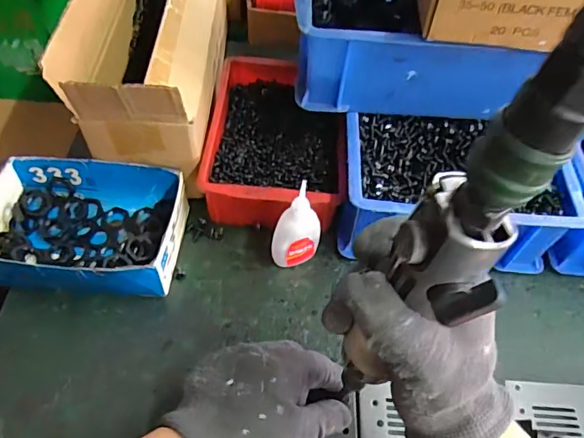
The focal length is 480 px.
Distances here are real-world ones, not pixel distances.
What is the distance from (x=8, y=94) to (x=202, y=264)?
76.5 cm

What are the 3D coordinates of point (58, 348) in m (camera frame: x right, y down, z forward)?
(-0.188, 0.105, 0.380)

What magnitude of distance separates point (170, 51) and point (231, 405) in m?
0.312

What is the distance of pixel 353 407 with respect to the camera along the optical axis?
355 mm

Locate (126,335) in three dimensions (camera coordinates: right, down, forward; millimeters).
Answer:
(-139, 98, 395)

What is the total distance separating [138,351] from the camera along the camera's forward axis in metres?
0.386

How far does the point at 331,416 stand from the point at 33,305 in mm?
263

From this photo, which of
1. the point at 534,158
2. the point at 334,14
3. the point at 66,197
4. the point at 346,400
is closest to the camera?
the point at 534,158

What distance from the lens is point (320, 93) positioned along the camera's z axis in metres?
0.437

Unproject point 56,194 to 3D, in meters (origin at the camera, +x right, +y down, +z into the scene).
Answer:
(-0.228, -0.023, 0.461)

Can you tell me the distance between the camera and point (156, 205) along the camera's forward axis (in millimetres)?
461

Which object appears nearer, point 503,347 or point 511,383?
point 511,383

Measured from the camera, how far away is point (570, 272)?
458mm

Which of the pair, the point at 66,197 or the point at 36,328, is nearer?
the point at 36,328

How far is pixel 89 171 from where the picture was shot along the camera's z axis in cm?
45.1

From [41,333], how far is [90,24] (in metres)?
0.282

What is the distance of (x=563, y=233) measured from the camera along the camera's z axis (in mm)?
415

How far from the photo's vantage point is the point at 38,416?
1.136 feet

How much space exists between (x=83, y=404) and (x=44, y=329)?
75 millimetres

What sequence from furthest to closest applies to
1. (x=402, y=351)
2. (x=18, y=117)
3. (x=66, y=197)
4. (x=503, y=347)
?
(x=18, y=117) > (x=66, y=197) > (x=503, y=347) > (x=402, y=351)

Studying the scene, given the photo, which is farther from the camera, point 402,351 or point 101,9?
point 101,9

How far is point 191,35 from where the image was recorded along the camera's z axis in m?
0.471
